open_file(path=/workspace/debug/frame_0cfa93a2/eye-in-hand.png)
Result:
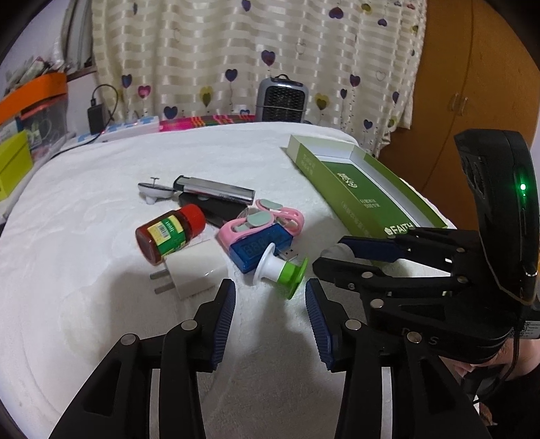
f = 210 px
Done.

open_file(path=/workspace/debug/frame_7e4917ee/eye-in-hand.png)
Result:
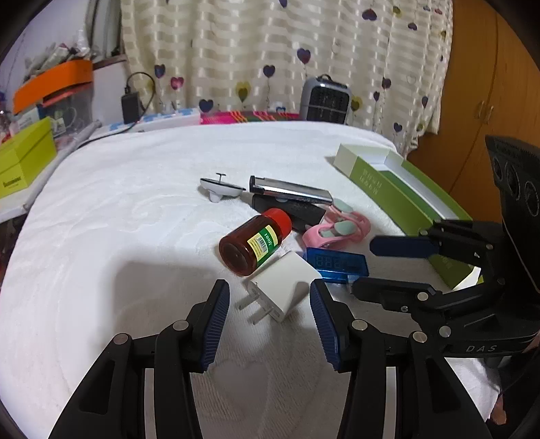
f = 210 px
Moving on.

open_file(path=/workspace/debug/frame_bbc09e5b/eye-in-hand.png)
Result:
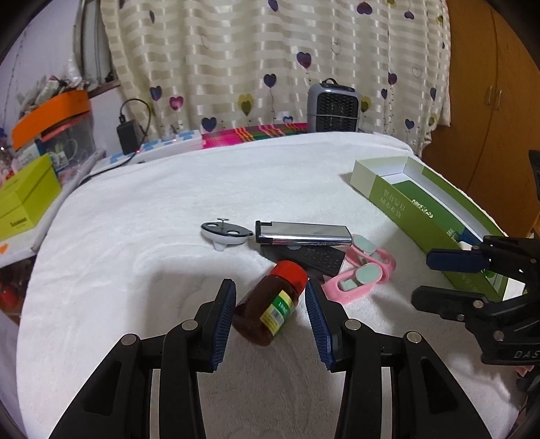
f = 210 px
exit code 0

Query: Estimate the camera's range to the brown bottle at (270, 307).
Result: 11.1 centimeters
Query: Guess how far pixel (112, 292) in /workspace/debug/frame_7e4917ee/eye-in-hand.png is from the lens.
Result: 11.4 centimeters
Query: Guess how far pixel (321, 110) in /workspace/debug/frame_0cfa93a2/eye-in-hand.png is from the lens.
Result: 80.3 centimeters
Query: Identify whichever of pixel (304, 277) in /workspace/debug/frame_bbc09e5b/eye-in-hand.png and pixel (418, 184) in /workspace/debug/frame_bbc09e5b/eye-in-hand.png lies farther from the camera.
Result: pixel (418, 184) in /workspace/debug/frame_bbc09e5b/eye-in-hand.png
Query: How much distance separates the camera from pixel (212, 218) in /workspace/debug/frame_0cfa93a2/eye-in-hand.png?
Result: 18.7 centimeters
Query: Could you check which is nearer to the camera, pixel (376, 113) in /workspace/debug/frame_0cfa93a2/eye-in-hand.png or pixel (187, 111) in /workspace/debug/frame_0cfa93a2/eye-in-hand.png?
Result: pixel (187, 111) in /workspace/debug/frame_0cfa93a2/eye-in-hand.png
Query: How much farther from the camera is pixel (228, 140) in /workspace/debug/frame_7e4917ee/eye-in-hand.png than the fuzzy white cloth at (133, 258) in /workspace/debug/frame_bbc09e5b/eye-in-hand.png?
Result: 14.5 centimeters
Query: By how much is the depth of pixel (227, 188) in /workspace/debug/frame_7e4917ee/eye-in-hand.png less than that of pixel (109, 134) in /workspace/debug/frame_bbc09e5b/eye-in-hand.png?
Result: 33.7 centimeters
